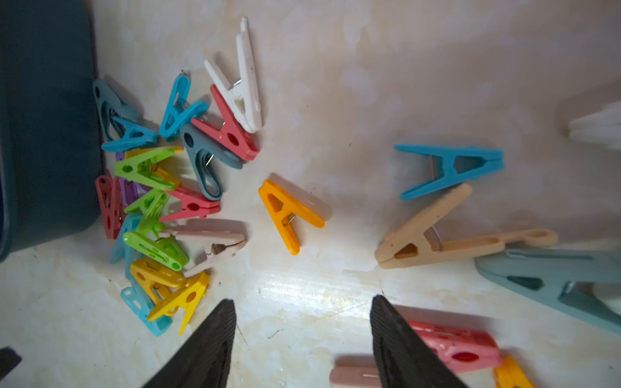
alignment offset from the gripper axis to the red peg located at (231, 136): left 2.1 inches, then up 2.0 inches
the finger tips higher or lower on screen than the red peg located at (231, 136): lower
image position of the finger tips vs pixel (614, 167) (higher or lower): lower
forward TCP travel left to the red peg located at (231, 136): 3.6 inches
